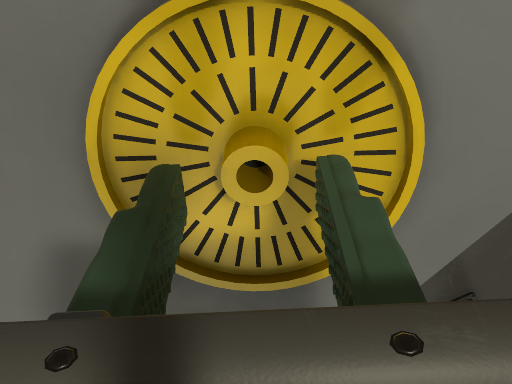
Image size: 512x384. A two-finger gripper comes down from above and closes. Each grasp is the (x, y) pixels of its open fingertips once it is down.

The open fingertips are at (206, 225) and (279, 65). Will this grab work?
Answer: Yes

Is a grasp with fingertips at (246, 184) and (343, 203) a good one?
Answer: No

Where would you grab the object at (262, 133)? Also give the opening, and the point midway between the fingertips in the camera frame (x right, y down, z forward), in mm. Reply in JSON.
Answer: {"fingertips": [[194, 153], [317, 165]], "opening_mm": 47, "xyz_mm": [0, -12, 181]}

